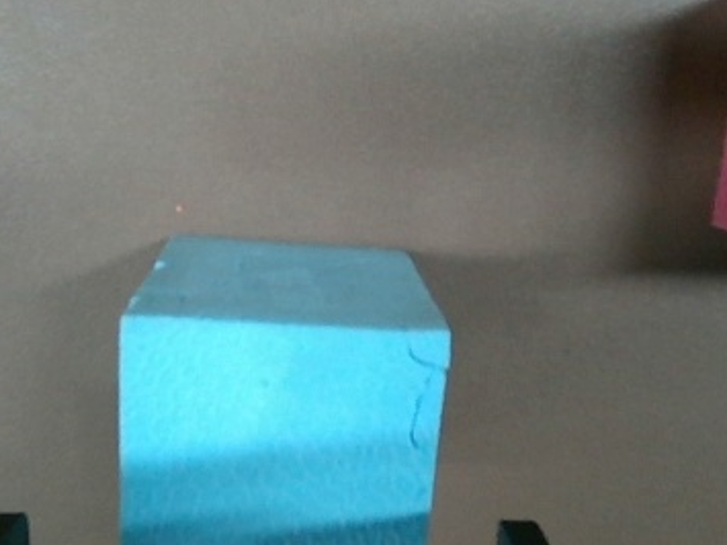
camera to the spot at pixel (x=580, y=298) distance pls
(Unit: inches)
8.3
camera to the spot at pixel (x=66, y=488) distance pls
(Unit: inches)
8.3
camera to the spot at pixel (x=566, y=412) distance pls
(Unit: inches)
8.6
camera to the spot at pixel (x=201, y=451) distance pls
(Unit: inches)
5.7
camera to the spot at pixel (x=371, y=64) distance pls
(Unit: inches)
7.5
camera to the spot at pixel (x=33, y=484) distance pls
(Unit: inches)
8.3
